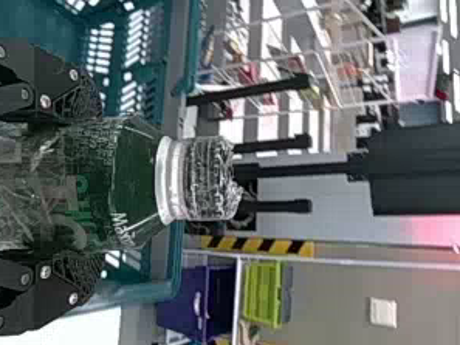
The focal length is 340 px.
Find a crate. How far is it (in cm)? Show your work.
Location: (268, 276)
Edges: (267, 262), (267, 325)
Size in the image = 325 - 262 = 63 px
Real size ≈ 32.1 cm
Distance from the camera = focal length · real size / size in the image = 340 · 32.1 / 63 = 173.2 cm
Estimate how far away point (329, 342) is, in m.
1.860
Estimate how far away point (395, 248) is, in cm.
179.5
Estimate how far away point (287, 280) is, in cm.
192.2
